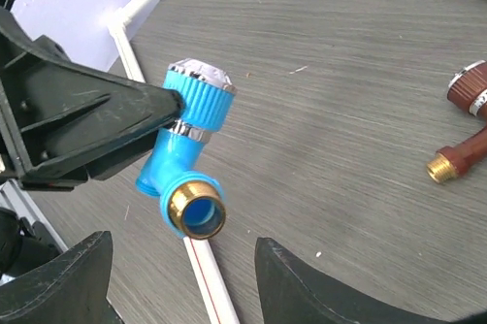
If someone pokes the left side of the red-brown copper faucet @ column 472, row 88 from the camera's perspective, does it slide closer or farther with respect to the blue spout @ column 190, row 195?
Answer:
farther
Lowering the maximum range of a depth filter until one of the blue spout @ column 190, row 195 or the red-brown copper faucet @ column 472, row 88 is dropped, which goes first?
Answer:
the red-brown copper faucet
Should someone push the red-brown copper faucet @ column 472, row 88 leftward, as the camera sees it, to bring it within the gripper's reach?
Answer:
yes
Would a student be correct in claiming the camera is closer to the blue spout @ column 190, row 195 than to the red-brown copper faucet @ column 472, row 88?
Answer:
yes
